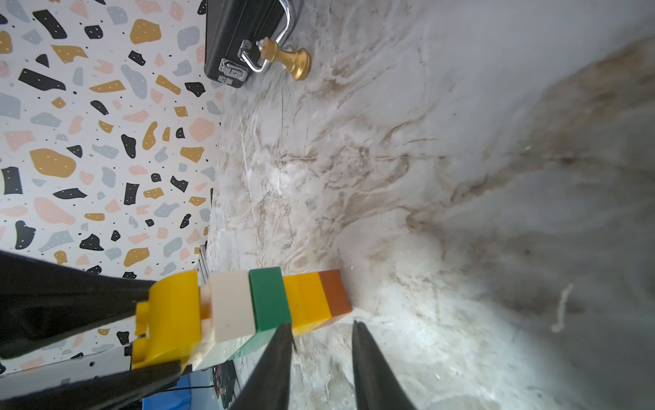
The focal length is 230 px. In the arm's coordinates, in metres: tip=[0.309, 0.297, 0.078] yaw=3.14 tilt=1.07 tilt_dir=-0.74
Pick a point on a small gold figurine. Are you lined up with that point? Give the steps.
Small gold figurine: at (292, 62)
Where the gripper would land if lowered vertically: (412, 310)
Error right in the image ~ -0.102 m
Error up in the image ~ 0.203 m
Image right, in the arm's axes = (cos(yaw), sin(yaw)) = (cos(3.14), sin(3.14)) = (-1.000, 0.002)
Image up, in the arm's axes = (-sin(yaw), cos(yaw)) = (-0.002, -1.000)
Move = error right * image right + error up * image up = -0.102 * (-1.000, 0.002) + 0.203 * (-0.002, -1.000) = (0.102, -0.203) m
New position = tip + move = (0.309, 0.297) + (0.102, -0.203) = (0.411, 0.094) m
Distance to move = sqrt(0.102**2 + (-0.203)**2) = 0.227 m
Lined up (within 0.02 m)? 0.227 >= 0.02, so no
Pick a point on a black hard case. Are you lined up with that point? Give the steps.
Black hard case: at (240, 31)
Where the gripper would land if lowered vertically: (412, 310)
Error right in the image ~ -0.197 m
Error up in the image ~ 0.295 m
Image right, in the arm's axes = (cos(yaw), sin(yaw)) = (cos(3.14), sin(3.14)) = (-1.000, 0.002)
Image up, in the arm's axes = (-sin(yaw), cos(yaw)) = (-0.002, -1.000)
Move = error right * image right + error up * image up = -0.197 * (-1.000, 0.002) + 0.295 * (-0.002, -1.000) = (0.196, -0.295) m
New position = tip + move = (0.309, 0.297) + (0.196, -0.295) = (0.505, 0.002) m
Distance to move = sqrt(0.196**2 + (-0.295)**2) = 0.354 m
Lined up (within 0.02 m)? 0.354 >= 0.02, so no
